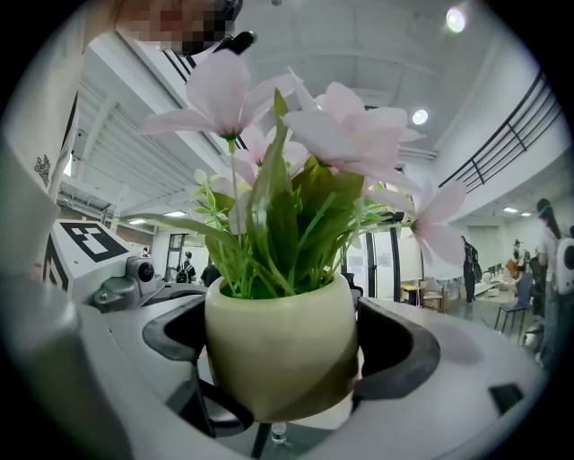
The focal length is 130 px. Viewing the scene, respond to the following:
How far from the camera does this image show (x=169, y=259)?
4196mm

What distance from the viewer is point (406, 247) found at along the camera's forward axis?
2.950 metres

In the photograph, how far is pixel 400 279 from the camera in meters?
2.764

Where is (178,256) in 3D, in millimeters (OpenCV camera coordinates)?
(-3935, 1034, 4145)

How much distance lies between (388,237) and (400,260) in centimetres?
70.2

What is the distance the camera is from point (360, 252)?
318.7 cm

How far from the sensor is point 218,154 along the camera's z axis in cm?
151.2

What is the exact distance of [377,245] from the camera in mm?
3144

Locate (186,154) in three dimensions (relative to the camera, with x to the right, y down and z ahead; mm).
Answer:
(-1302, -951, 1393)

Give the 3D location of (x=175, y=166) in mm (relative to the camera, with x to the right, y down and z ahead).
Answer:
(-1674, -928, 1597)

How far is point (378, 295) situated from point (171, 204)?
5.230 meters

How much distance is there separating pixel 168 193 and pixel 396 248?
5595 mm

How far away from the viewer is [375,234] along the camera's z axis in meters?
3.226

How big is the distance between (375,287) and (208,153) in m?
4.236

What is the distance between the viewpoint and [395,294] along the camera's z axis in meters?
2.702

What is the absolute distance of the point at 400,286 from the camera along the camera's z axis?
106.79 inches
